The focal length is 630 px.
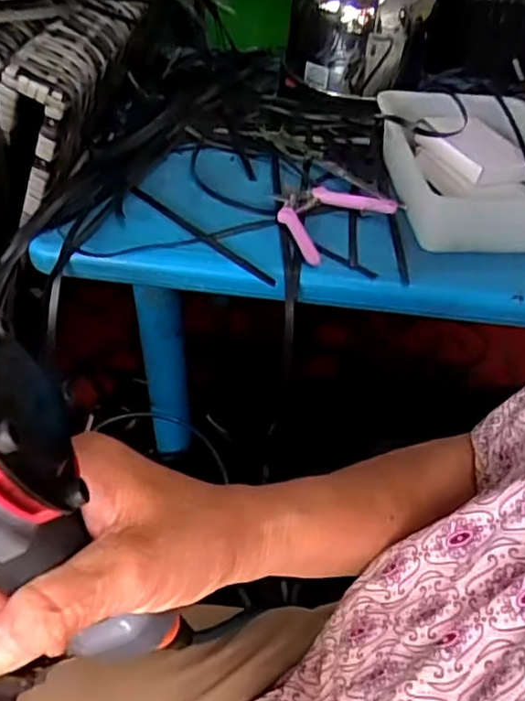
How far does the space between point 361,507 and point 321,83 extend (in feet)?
2.462

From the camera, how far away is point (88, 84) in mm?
681

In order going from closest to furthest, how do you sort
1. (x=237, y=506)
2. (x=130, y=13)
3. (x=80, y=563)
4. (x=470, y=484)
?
1. (x=80, y=563)
2. (x=237, y=506)
3. (x=470, y=484)
4. (x=130, y=13)

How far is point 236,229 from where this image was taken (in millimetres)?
728

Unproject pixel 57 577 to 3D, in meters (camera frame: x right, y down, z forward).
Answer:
(-0.072, 0.080, 0.221)

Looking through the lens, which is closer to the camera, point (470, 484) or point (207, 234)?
point (470, 484)

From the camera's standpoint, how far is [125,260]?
0.685 m

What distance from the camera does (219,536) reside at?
10.03 inches

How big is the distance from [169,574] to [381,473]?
165mm

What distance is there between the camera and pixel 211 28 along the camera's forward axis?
1.018m

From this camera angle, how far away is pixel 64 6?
0.713 meters

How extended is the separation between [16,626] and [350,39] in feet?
3.054

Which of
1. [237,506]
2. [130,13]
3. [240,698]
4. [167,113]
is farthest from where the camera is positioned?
[167,113]

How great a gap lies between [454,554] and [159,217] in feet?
1.823

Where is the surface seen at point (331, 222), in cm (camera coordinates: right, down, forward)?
(8.2, -15.0, 74.9)

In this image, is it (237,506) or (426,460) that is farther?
(426,460)

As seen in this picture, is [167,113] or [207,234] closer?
[207,234]

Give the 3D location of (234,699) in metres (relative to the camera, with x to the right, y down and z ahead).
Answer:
(-0.019, 0.234, 0.416)

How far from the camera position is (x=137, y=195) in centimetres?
75.2

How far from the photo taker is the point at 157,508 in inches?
9.67

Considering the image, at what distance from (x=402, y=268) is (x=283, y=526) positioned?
455 mm

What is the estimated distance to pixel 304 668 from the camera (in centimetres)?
32.4

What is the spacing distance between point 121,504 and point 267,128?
0.729 metres
